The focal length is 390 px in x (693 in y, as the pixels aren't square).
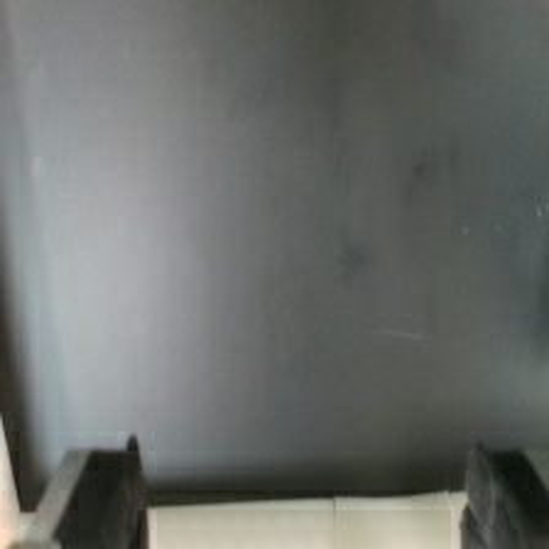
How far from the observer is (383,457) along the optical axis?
0.175 meters

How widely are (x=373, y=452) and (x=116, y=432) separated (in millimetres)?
118

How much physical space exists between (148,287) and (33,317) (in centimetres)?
5.2

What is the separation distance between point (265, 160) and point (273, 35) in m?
0.026

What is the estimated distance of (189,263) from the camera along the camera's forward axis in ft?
0.527

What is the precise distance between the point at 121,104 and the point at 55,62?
2.6 centimetres

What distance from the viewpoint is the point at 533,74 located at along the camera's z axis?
140 millimetres

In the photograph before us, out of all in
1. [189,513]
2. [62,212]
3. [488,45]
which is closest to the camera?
[488,45]

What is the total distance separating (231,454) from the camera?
178mm

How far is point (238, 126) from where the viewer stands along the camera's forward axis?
149 millimetres

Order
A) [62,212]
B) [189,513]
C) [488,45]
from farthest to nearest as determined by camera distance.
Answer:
[189,513] > [62,212] > [488,45]

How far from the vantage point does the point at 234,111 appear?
148 mm

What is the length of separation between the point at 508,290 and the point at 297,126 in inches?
3.66

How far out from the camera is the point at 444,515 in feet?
0.559

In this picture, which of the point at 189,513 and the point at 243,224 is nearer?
the point at 243,224

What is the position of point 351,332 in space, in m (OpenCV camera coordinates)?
(0.031, 0.015, 0.164)

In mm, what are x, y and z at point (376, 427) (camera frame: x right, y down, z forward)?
(43, 39, 172)

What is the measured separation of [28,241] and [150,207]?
53 millimetres

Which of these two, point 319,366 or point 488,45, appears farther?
point 319,366

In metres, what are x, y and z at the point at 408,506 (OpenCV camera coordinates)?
(0.058, 0.060, 0.175)

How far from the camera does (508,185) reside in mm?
148

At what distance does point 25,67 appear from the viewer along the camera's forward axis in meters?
0.148
